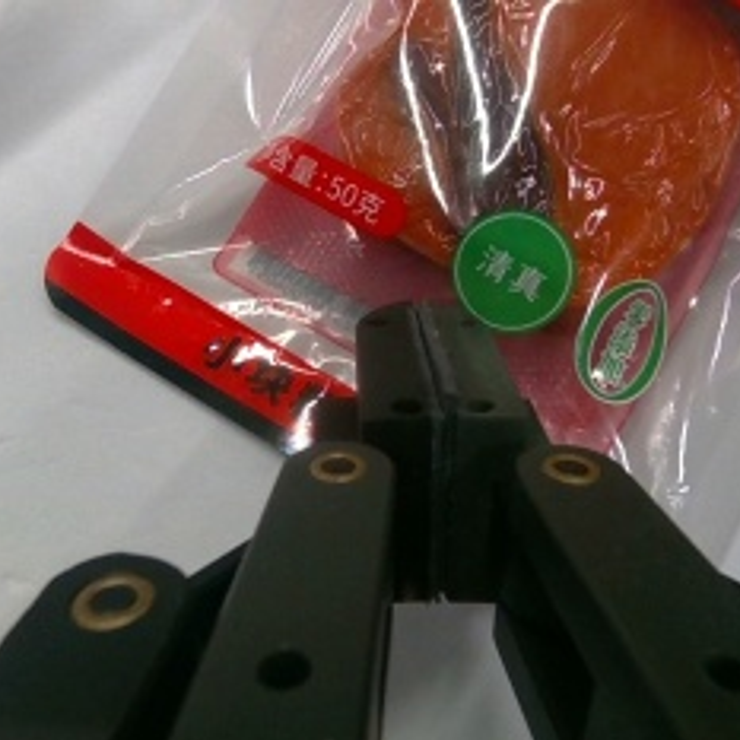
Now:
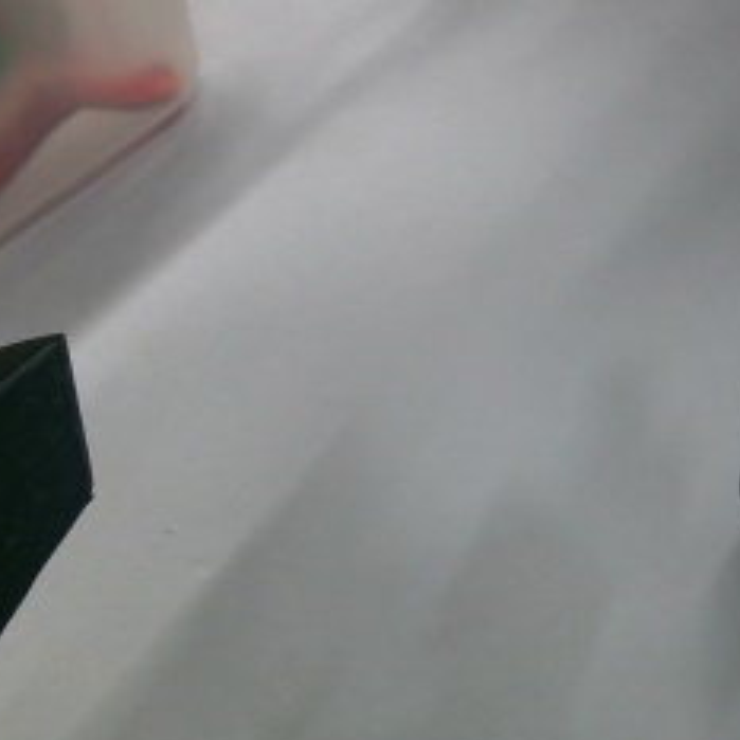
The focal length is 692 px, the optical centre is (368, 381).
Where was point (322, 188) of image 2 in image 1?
[182, 102]
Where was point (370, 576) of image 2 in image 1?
hidden
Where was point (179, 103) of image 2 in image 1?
out of view
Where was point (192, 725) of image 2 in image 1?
out of view
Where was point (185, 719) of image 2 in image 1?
out of view
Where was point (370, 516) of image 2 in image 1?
[235, 518]
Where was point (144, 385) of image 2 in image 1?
out of view
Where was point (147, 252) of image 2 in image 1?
out of view
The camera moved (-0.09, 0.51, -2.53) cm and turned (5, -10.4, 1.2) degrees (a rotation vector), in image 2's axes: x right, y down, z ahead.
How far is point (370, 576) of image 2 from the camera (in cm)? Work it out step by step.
In image 1: hidden, so can't triangulate
Depth by eye ≈ 12.5 cm
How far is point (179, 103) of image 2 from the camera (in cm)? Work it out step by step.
In image 1: out of view, so can't triangulate
Depth by eye ≈ 18.9 cm
